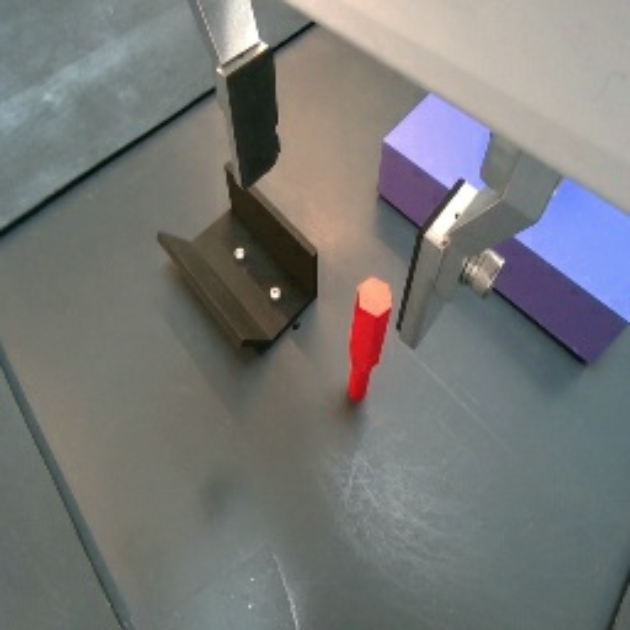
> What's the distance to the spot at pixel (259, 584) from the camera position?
259 millimeters
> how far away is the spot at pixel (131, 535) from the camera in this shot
273 millimeters
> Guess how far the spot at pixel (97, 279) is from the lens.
370 millimeters
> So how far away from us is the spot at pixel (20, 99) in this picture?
397 millimeters
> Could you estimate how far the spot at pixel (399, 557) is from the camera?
265 millimeters
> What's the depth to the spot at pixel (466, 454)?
296 millimeters
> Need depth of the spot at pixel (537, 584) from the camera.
258 millimeters
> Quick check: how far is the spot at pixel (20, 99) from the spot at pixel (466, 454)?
500 millimeters
